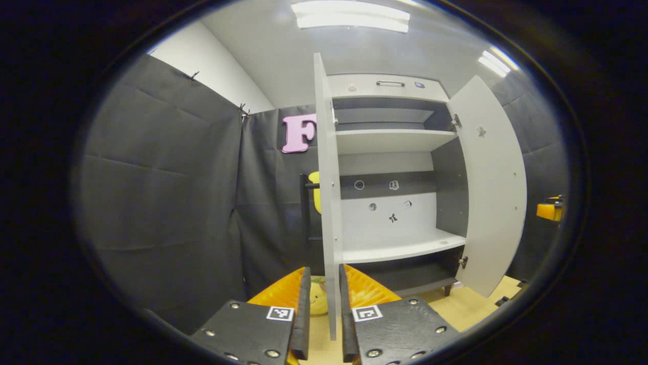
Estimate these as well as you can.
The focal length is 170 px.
the point at [226, 280] depth: 27.1 inches
camera depth of the point at [415, 214]: 28.3 inches
measured depth of the point at [311, 123]: 43.9 inches
distance from the point at [415, 214] to the point at [238, 90]: 89.0 inches
front-most of the point at [231, 113], the point at [453, 221]: the point at [453, 221]
straight-line distance the point at [226, 280] to the point at [231, 113]: 52.4 inches
sensor-to-point at [238, 90] distance: 59.4 inches
